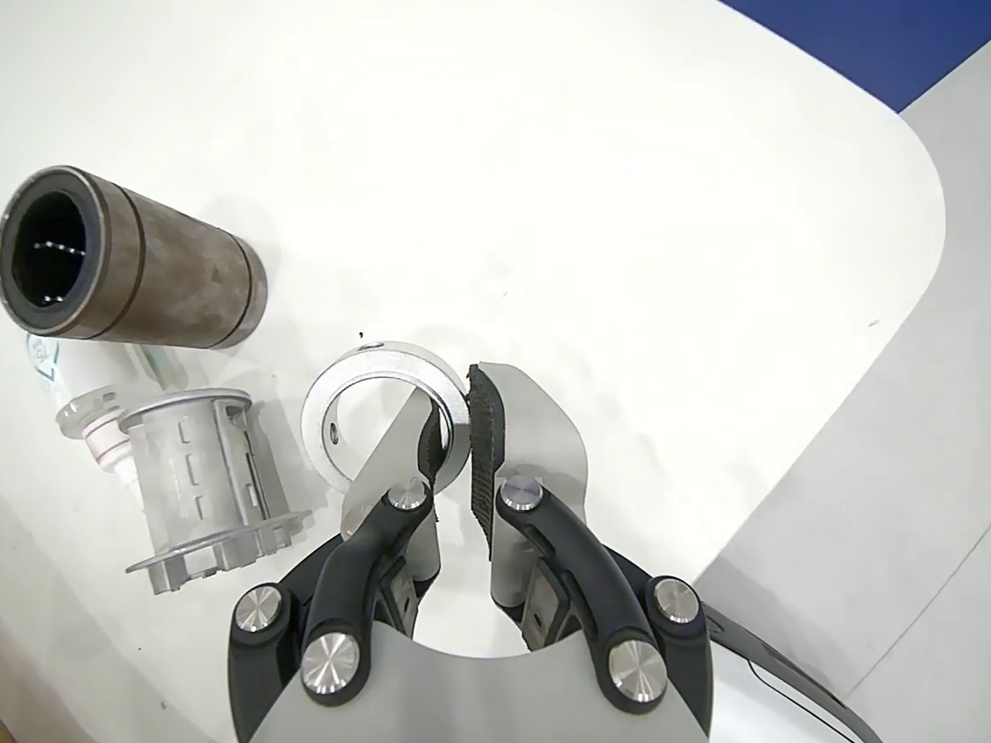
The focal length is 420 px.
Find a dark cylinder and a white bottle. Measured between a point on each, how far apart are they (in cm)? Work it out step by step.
Dark cylinder: pixel (138, 271), depth: about 12.4 cm
White bottle: pixel (81, 402), depth: about 15.5 cm
Offset in the image plane: about 6.6 cm
Depth offset = 15.5 - 12.4 = 3.1 cm
Total distance = sqrt(offset in the image plane^2 + depth offset^2) = sqrt(6.6^2 + 3.1^2) = 7.3 cm
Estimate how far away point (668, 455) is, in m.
0.153
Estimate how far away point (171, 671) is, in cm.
19.3
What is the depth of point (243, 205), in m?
0.181
